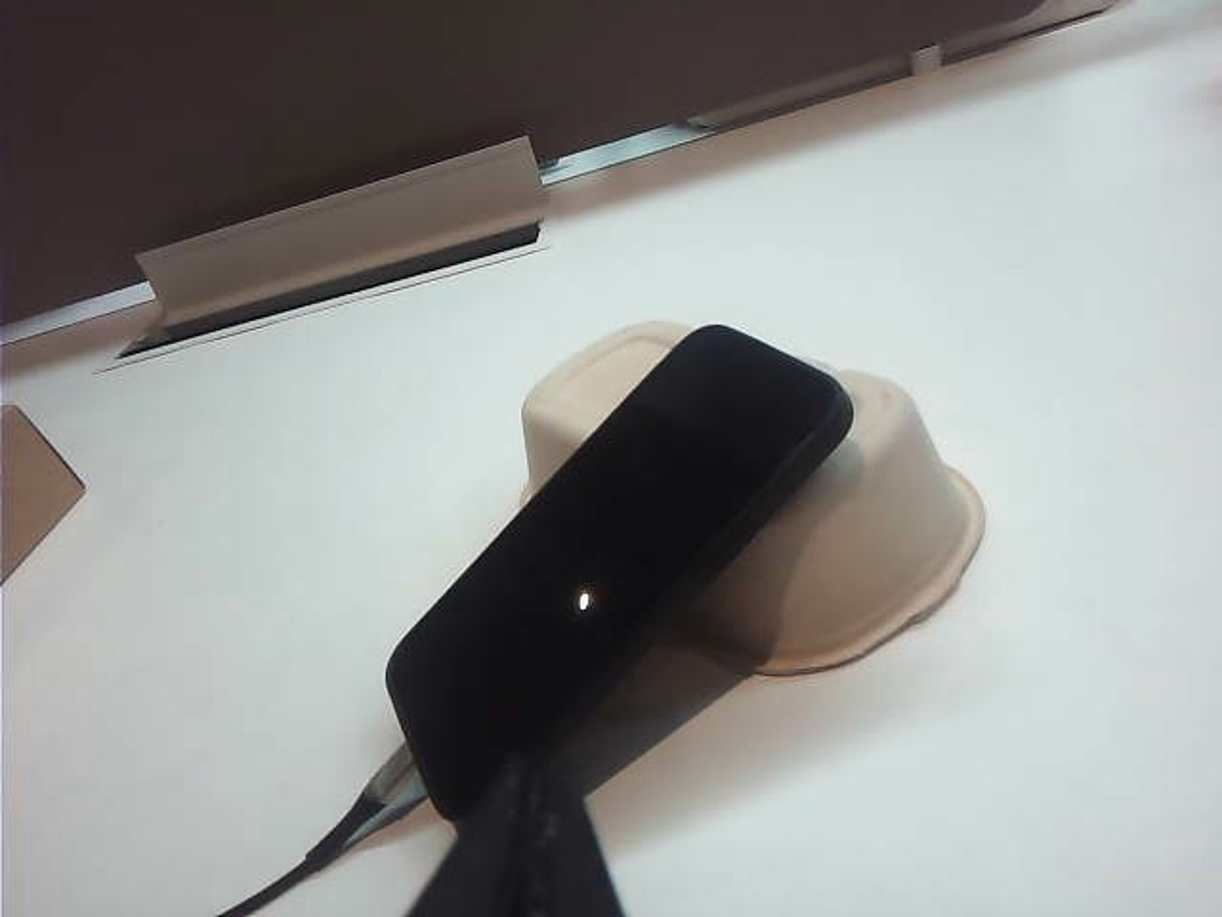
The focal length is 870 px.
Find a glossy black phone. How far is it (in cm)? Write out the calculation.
Position in the image: (718, 434)
Endpoints: (416, 760), (790, 357)
Size in pixels = √((790 − 416)² + (760 − 357)²) = 550 px
Real size ≈ 16.2 cm
Depth = focal length × real size / size in pixels = 870 × 16.2 / 550 = 25.6 cm
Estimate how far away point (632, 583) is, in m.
0.247
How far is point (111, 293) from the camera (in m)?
0.813
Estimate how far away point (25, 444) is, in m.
0.492
